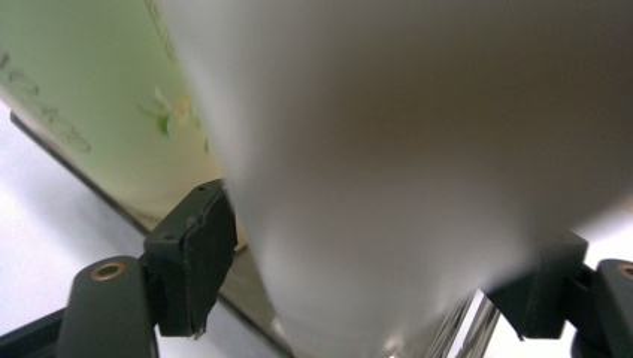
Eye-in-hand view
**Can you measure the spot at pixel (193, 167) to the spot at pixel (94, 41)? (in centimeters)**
6cm

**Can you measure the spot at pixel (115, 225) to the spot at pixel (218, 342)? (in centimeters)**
11cm

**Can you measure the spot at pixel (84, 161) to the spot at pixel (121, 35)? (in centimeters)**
6cm

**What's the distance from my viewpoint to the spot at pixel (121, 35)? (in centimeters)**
9cm

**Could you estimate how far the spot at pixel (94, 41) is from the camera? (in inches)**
3in

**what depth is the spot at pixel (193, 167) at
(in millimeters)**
134mm

